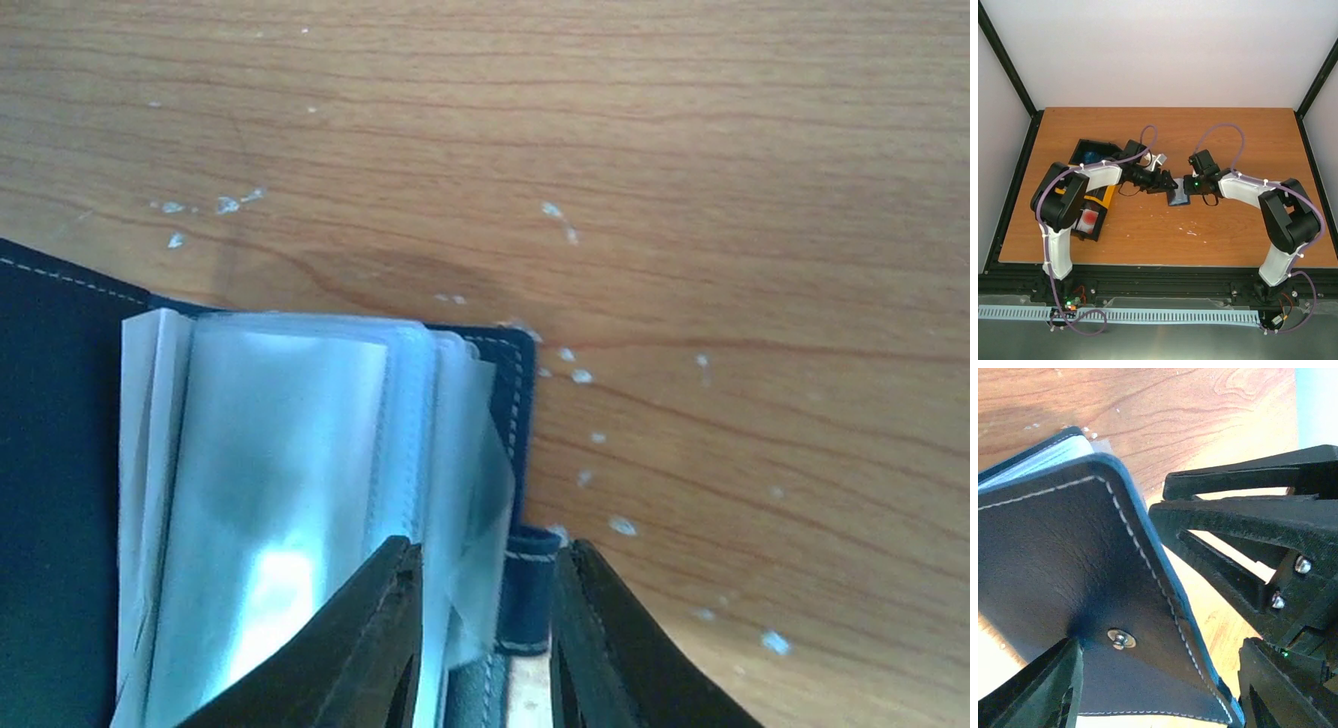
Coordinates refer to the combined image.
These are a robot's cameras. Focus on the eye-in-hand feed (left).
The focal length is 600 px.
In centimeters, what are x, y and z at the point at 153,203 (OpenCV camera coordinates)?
(-8.7, -4.1, 15.4)

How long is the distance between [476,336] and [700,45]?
0.253 ft

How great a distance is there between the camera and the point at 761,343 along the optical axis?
0.383 ft

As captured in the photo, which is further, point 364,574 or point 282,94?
point 282,94

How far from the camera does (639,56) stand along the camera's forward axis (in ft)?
0.416

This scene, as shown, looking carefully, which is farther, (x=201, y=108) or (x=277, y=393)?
(x=201, y=108)

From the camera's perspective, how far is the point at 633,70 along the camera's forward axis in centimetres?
12.7

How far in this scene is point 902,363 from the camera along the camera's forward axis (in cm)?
11.0

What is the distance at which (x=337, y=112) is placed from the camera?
143 millimetres

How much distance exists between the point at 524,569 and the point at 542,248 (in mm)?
67

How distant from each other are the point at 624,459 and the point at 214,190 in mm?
120

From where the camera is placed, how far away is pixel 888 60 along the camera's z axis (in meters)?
0.115

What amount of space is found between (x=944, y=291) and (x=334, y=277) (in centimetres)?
12.5

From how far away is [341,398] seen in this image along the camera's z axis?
0.107 meters

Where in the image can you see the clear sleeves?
(303, 502)

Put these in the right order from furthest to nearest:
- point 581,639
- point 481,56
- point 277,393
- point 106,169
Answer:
1. point 106,169
2. point 481,56
3. point 277,393
4. point 581,639

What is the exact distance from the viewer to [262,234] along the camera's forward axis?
14.5cm

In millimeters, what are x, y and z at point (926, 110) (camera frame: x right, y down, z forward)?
(85, -48, 113)
